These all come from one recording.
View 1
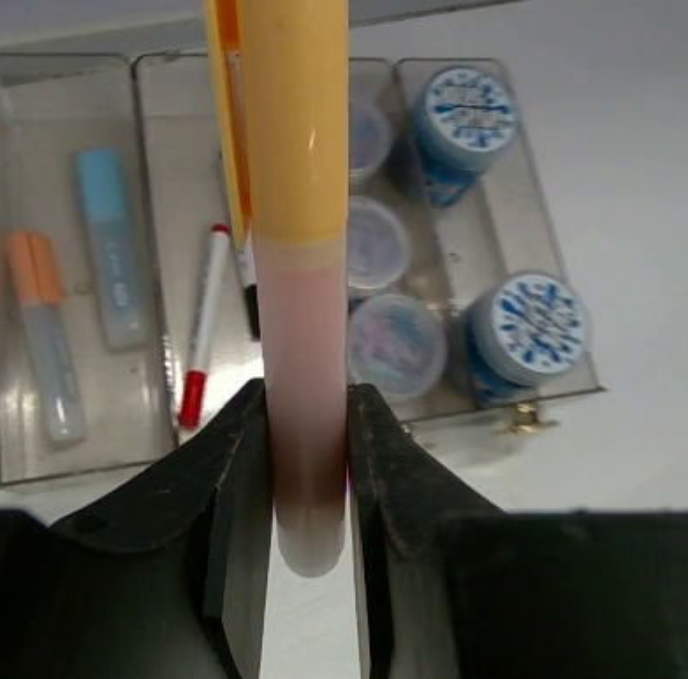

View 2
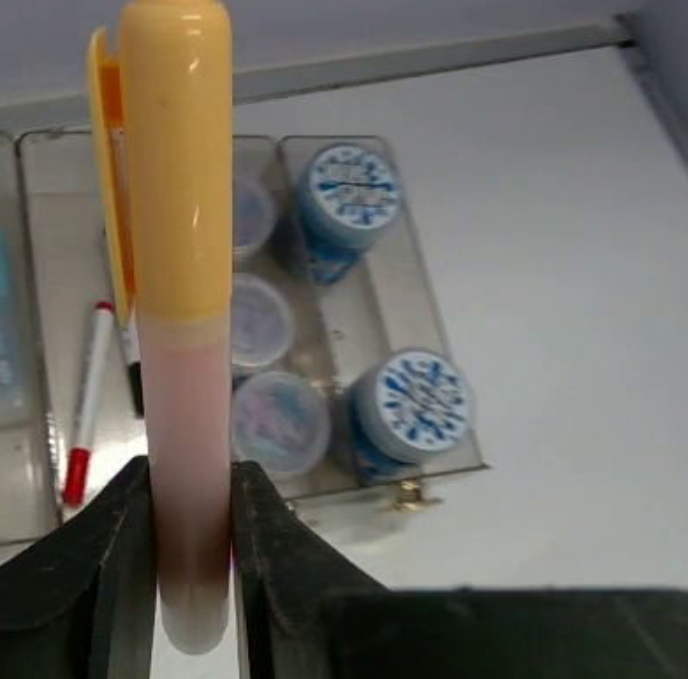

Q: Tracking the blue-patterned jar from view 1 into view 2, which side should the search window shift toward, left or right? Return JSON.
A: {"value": "left"}
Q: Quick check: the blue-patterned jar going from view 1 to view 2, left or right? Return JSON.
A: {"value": "left"}
